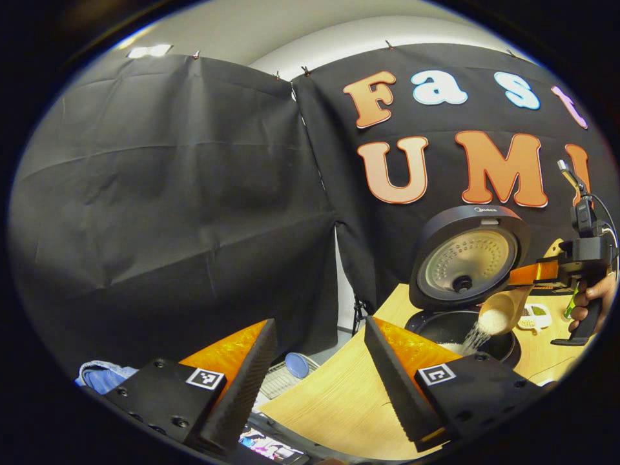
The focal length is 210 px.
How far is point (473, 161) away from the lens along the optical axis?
530mm

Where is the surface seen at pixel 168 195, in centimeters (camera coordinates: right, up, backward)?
(-38.5, 11.5, -45.6)

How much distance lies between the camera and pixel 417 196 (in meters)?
0.77

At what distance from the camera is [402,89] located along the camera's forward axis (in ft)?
2.07

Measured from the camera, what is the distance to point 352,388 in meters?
0.34

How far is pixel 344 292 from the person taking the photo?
126.8 centimetres

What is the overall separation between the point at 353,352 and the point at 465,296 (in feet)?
1.13

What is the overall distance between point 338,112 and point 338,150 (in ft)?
0.80

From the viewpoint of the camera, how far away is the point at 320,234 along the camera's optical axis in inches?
40.44

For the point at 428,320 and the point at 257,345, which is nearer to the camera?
the point at 257,345

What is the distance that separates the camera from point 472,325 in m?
0.33

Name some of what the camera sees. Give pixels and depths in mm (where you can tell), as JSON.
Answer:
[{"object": "black rice cooker", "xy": [462, 326], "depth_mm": 346}, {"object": "blue cloth", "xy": [103, 374]}, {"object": "wooden spoon", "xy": [500, 313]}, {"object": "blue dish", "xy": [295, 367], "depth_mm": 1027}]

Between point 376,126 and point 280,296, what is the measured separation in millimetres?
964

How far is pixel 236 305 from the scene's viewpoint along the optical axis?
0.64 meters

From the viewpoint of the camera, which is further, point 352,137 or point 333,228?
point 333,228

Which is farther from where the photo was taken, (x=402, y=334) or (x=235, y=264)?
(x=235, y=264)

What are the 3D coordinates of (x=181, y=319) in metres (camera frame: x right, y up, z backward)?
(-0.380, -0.288, -0.472)

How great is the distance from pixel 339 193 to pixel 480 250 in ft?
2.76
